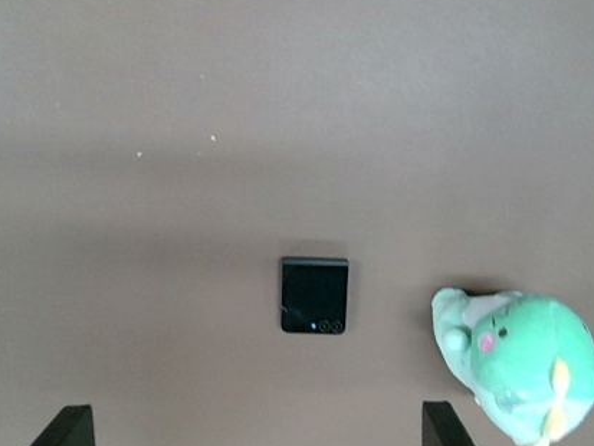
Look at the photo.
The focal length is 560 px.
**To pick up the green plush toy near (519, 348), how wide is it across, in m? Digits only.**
0.146

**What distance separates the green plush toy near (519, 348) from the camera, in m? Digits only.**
0.445

